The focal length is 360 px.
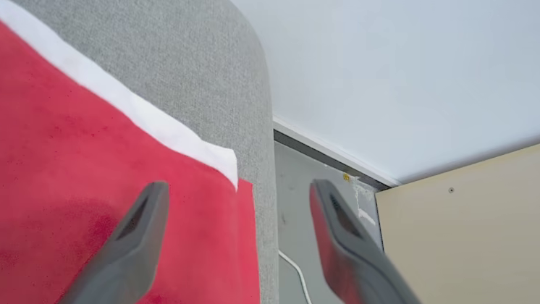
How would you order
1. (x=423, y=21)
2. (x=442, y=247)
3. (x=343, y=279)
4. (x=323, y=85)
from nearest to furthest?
(x=343, y=279), (x=423, y=21), (x=323, y=85), (x=442, y=247)

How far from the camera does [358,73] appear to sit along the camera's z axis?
640mm

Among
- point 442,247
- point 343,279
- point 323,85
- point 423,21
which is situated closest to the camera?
point 343,279

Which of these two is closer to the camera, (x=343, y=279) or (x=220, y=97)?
(x=343, y=279)

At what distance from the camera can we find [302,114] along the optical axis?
0.736m

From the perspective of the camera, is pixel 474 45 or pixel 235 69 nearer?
pixel 235 69

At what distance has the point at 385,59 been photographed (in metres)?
0.611

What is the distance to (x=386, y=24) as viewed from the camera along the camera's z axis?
55.9cm

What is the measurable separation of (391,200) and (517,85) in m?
0.391

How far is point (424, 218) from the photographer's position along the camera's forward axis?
84.6 cm

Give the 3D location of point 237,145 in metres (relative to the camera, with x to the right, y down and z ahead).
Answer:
(-0.024, -0.005, 0.259)

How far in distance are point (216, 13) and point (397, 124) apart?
541 millimetres

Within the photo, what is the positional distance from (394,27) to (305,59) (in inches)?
5.72

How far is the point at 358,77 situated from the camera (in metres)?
0.648

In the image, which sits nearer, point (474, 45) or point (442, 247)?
point (474, 45)

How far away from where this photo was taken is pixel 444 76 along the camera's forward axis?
634 mm

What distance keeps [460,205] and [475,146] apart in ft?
0.437

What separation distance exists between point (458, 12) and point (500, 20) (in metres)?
0.066

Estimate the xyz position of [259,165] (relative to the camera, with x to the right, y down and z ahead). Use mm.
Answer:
(-8, 10, 271)

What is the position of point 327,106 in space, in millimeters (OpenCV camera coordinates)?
(113, -88, 714)

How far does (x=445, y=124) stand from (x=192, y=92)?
2.109ft

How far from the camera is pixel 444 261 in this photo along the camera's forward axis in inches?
30.44

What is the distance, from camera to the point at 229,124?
26.3 centimetres
